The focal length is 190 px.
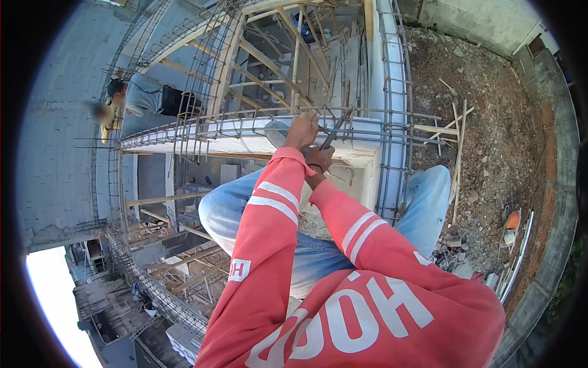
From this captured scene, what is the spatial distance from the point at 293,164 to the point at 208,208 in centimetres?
20.5

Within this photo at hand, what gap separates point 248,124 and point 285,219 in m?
0.600

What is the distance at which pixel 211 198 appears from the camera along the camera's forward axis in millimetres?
381

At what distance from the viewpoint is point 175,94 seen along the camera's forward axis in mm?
1543

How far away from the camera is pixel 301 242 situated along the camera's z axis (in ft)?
1.431

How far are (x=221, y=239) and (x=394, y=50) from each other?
916 millimetres

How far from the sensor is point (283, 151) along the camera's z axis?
411 millimetres

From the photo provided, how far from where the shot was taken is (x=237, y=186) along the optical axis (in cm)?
44.5

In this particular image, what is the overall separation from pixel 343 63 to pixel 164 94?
4.035m

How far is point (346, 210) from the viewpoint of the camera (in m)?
0.406

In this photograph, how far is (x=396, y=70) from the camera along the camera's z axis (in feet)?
1.935

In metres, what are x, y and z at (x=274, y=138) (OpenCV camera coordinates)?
(-0.111, -0.176, 0.670)

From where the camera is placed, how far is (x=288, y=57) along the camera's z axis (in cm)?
449.1

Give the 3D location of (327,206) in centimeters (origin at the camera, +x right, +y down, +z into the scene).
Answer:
(5.3, 4.7, 42.6)

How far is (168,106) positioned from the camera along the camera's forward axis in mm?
1554

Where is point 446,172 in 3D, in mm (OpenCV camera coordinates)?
(487, -46, 510)
